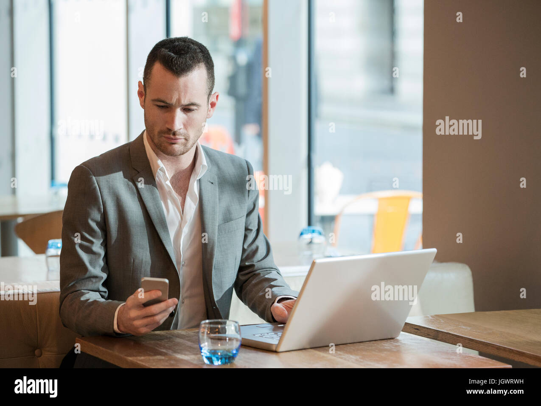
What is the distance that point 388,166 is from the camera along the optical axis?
6123 mm

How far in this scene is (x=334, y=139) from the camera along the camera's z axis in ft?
17.6

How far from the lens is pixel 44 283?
2004mm

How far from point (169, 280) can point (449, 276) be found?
1.13 meters

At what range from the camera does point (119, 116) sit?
6.12 m

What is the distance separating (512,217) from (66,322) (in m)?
1.54

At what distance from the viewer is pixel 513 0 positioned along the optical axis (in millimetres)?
2330

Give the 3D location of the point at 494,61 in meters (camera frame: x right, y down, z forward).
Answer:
(0.81, -0.51, 2.41)

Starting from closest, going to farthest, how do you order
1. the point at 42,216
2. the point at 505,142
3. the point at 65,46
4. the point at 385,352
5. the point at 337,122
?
the point at 385,352, the point at 505,142, the point at 42,216, the point at 337,122, the point at 65,46

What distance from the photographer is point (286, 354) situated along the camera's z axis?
1382 mm

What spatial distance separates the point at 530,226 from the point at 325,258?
1236 millimetres

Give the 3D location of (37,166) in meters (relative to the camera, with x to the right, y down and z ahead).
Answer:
(-2.46, -0.38, 7.05)

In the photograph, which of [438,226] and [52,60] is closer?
[438,226]

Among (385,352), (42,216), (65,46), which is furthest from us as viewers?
(65,46)

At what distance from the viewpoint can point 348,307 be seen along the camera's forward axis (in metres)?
1.43

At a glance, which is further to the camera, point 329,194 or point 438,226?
point 329,194

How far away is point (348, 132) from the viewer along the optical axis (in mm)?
5810

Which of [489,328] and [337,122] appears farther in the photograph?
[337,122]

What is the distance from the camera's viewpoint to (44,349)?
1.93 metres

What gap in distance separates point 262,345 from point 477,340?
0.56 metres

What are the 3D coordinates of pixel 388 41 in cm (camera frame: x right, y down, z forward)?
(100, -138, 570)

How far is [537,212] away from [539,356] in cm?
92

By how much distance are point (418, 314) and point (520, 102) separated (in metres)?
0.82
